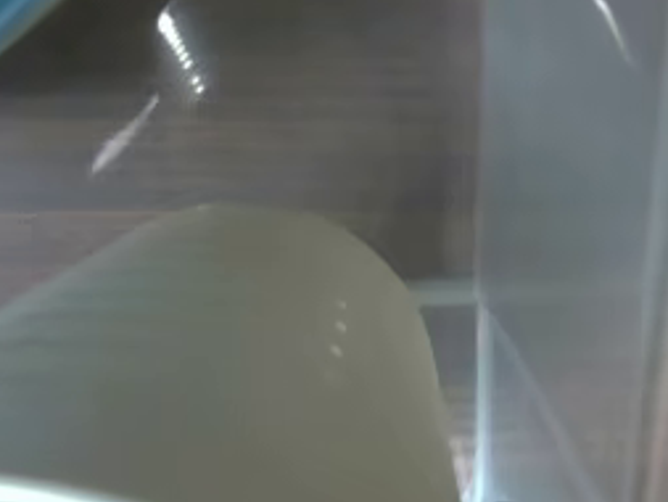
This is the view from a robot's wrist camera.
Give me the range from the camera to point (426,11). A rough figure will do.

Roughly 18 cm.

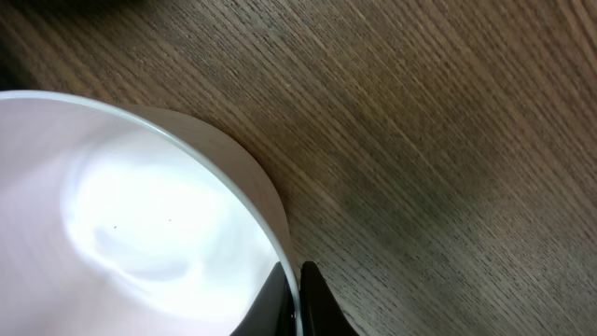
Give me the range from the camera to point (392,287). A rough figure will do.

Roughly 13 cm.

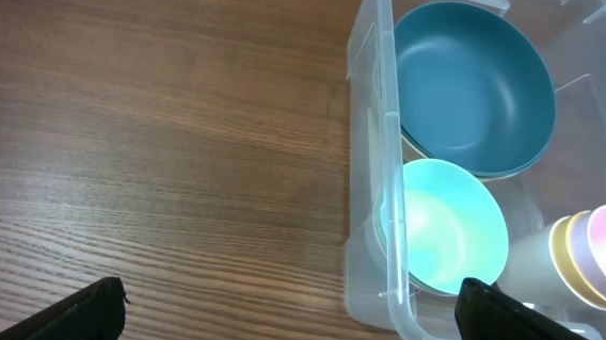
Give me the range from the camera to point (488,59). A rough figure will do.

Roughly 42 cm.

